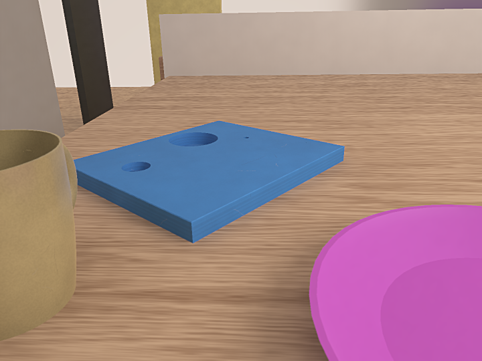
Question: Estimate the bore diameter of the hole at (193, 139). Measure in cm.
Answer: 5.1cm

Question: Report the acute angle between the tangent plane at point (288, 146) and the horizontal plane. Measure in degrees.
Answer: 0°

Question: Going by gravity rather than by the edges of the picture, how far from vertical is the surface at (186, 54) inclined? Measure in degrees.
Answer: 0°

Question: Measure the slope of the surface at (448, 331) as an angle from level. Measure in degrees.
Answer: 0°

